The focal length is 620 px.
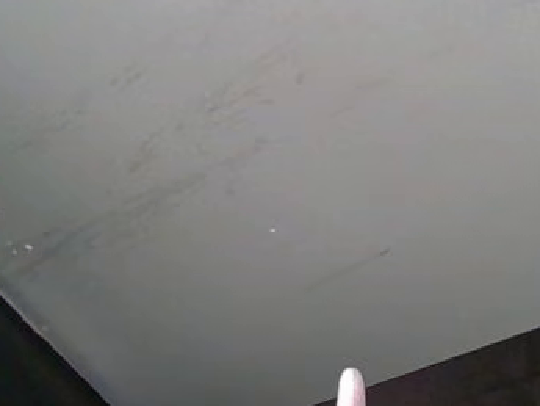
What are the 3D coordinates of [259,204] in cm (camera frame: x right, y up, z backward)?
(-1.2, -0.2, -75.1)

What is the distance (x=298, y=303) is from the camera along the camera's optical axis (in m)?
0.80

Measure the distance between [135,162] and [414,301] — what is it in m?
0.39

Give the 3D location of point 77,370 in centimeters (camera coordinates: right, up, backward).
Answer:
(-29.7, -26.0, -95.8)

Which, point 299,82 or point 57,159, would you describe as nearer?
point 299,82

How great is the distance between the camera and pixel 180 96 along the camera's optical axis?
71.0 cm

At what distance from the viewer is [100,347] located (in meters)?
0.93

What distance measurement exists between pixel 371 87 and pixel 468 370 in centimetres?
35.2

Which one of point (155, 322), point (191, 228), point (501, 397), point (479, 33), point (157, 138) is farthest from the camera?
point (155, 322)

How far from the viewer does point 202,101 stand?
2.319ft

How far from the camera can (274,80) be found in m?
0.68

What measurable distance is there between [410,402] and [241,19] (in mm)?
430

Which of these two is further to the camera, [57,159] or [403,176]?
[57,159]

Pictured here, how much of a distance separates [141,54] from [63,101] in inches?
4.78

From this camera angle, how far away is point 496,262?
0.71 meters

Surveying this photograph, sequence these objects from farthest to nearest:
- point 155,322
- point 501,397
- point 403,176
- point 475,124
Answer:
point 155,322
point 403,176
point 475,124
point 501,397

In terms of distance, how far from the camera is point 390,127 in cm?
67.0

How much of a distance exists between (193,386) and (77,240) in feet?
0.91

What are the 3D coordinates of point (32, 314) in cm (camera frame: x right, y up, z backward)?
(-35.2, -16.6, -92.6)

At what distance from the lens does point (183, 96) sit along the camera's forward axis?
0.71m

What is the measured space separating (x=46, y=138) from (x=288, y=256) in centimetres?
33.2

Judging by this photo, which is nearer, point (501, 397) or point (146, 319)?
point (501, 397)

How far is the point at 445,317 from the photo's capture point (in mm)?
764
